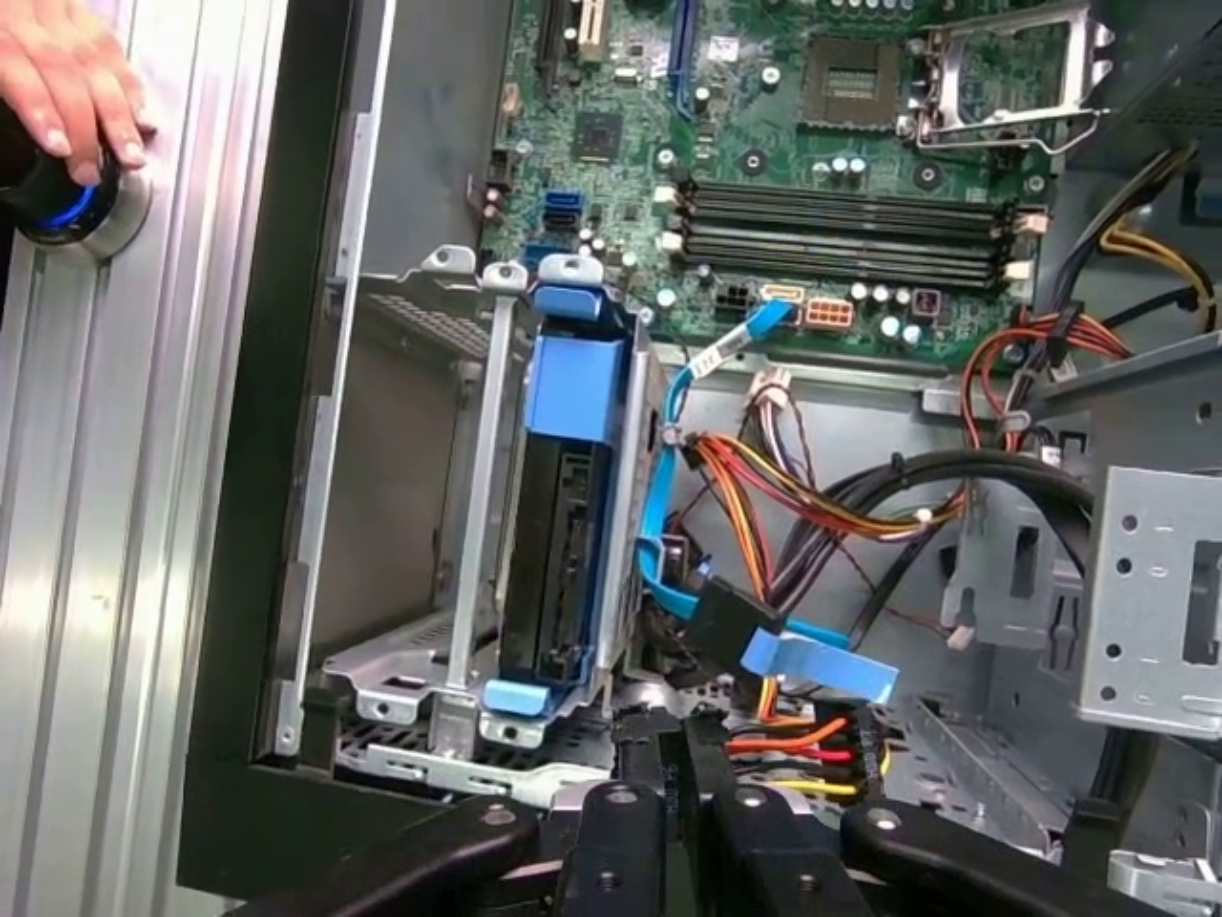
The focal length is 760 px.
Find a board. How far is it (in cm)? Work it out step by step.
Position in the image: (604, 134)
Endpoints: (489, 184), (1049, 184)
Size in the image = 1049 - 489 = 560 px
Actual size: about 24.1 cm
Distance from the camera = focal length * actual size / size in the image = 760 * 24.1 / 560 = 32.7 cm
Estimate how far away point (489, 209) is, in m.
0.339
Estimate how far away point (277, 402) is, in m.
0.194
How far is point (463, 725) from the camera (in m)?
0.204
